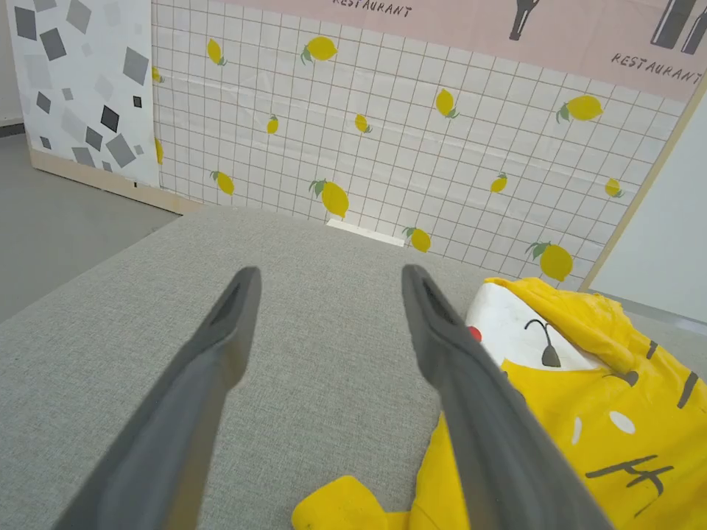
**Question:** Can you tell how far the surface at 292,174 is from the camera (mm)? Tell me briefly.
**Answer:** Around 976 millimetres.

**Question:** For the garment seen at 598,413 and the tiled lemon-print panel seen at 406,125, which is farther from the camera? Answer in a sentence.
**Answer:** That would be the tiled lemon-print panel.

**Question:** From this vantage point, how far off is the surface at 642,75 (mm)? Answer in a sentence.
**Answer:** I'd say 730 millimetres.

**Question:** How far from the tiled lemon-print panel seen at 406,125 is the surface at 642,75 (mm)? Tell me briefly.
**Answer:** Around 468 millimetres.

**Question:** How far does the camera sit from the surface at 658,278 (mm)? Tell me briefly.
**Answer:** Close to 1089 millimetres.

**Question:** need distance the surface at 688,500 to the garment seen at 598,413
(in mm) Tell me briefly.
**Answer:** Close to 65 millimetres.

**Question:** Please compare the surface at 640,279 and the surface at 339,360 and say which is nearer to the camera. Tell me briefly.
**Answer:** The surface at 339,360, by the look of it.

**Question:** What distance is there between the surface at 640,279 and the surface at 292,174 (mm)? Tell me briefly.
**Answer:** Roughly 1047 millimetres.

